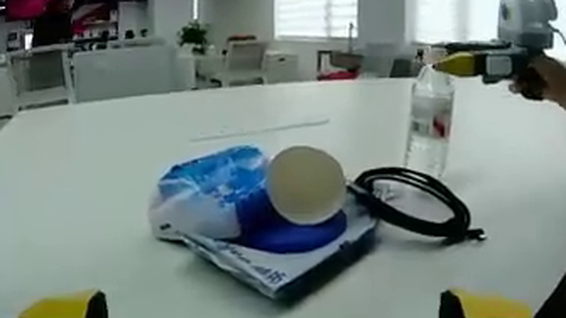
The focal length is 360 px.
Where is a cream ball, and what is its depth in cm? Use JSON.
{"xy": [308, 185], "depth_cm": 31.9}
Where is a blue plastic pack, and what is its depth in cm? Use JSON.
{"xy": [208, 190], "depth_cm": 29.7}
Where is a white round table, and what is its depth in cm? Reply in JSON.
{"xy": [87, 208], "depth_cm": 37.0}
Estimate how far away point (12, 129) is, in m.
0.73
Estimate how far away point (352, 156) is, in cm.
56.0
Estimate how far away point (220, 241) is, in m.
0.28
